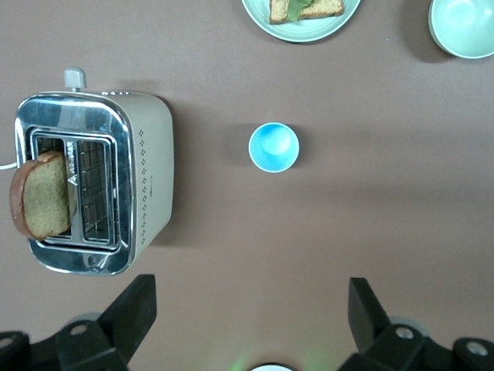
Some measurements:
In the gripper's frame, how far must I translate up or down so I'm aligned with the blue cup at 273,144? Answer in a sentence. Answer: Move 73 mm up.
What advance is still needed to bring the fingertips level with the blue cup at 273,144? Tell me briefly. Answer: Approximately 415 mm.
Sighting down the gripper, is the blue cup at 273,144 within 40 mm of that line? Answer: no
